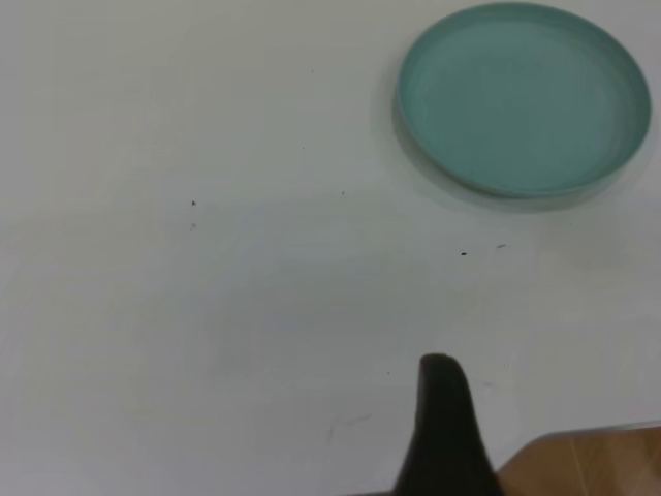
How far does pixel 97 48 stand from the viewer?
0.575 metres

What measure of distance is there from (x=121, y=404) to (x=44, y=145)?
0.236 m

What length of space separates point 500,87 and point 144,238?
0.317m

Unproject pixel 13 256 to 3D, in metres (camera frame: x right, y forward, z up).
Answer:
(-0.245, 0.484, -0.001)

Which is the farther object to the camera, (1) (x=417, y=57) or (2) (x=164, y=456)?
(1) (x=417, y=57)

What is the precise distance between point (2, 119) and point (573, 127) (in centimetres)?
47.6

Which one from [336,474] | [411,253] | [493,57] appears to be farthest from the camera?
[493,57]

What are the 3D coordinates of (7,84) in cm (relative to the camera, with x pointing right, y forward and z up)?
(-28.9, 56.0, 15.0)

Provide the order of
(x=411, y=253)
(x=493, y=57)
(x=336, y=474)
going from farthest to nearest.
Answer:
(x=493, y=57) > (x=411, y=253) > (x=336, y=474)

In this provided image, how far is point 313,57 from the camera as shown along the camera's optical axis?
0.562 metres

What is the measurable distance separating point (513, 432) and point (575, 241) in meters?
0.152

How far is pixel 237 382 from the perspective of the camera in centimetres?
43.5

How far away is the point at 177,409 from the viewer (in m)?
0.428

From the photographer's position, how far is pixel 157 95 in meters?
0.549

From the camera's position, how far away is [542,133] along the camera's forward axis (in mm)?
515

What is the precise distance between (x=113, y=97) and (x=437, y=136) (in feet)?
0.916

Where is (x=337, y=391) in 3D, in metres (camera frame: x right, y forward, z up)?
(0.000, 0.430, -0.092)

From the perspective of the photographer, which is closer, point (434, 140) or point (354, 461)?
point (354, 461)

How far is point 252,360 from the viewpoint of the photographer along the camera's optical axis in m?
0.442

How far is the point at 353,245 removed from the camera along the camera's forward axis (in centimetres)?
47.8

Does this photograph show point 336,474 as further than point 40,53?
No

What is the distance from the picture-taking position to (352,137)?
52.2 centimetres

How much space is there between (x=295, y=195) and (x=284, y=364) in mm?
137
